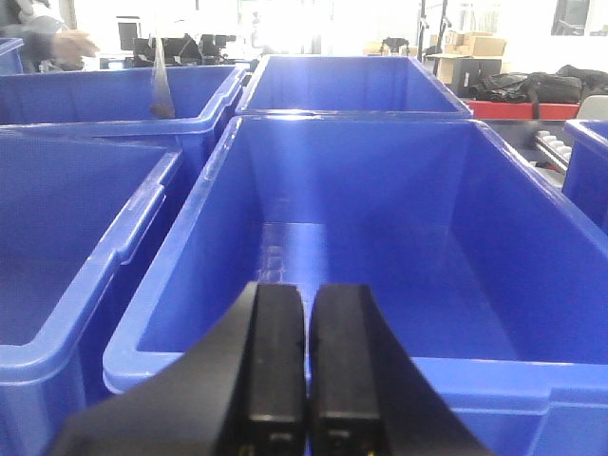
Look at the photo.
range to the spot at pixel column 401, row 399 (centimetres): 7.4
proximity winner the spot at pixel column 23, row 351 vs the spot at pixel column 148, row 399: spot at pixel column 148, row 399
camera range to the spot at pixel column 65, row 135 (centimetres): 56.4
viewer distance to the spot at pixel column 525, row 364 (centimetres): 25.8
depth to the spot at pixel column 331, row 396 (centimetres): 7.5
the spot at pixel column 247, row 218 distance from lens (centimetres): 63.9
